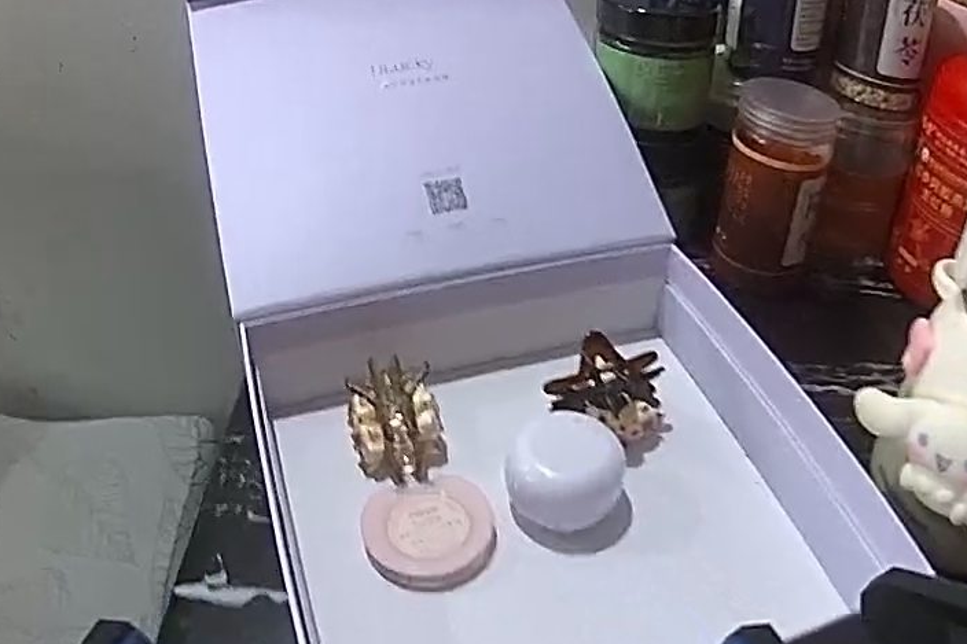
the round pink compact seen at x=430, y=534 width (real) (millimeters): 54
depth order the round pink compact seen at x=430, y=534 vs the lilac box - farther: lilac box
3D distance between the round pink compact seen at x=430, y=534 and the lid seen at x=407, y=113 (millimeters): 221
